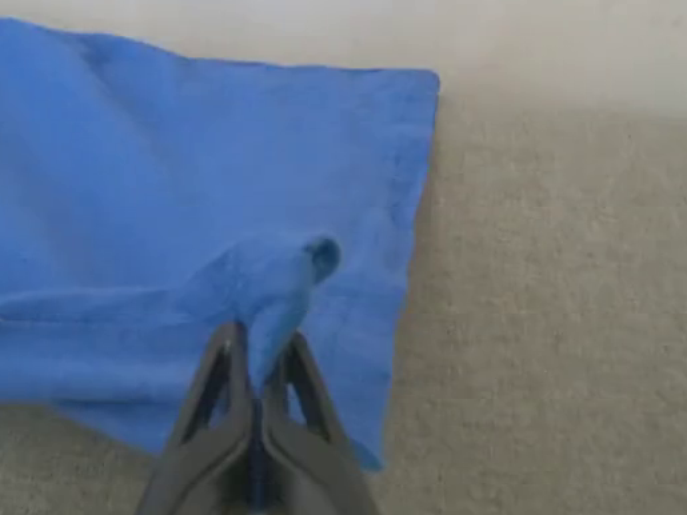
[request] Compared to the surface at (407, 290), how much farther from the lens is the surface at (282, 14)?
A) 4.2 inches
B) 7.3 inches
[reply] B)
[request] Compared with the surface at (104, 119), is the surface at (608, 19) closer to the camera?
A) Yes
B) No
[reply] B)
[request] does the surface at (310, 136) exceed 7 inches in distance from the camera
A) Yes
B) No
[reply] A)
